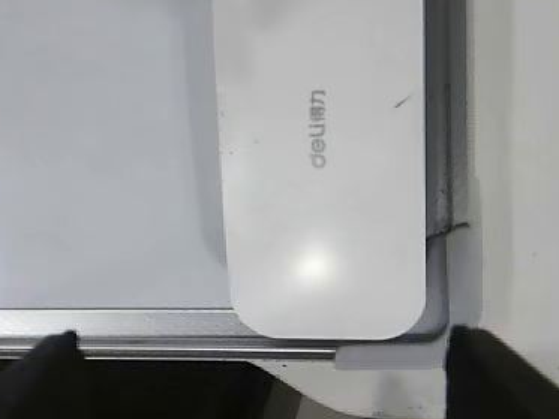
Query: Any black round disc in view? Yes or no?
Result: no
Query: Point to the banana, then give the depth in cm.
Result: I can't answer that: there isn't a banana in the photo.
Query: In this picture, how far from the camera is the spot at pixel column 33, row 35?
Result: The distance between the lens and the spot at pixel column 33, row 35 is 26.5 cm.
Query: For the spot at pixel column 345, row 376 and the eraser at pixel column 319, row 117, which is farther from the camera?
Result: Comparing the spot at pixel column 345, row 376 with the eraser at pixel column 319, row 117, the object at greater depth is the spot at pixel column 345, row 376.
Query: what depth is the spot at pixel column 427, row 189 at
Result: The spot at pixel column 427, row 189 has a depth from the camera of 24.3 cm.
